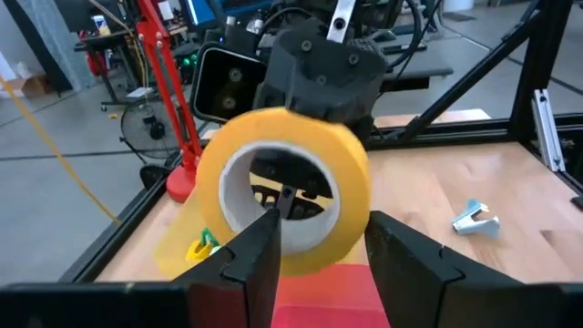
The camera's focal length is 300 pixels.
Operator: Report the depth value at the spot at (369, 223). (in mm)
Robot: 100 millimeters
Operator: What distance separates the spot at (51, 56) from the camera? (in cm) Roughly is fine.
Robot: 420 centimeters
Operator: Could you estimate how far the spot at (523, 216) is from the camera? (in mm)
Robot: 422 millimeters
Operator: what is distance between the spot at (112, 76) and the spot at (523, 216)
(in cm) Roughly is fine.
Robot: 513 centimeters
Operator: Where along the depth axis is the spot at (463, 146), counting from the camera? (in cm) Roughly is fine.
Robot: 60 centimeters
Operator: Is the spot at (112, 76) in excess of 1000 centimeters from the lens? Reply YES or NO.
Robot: NO
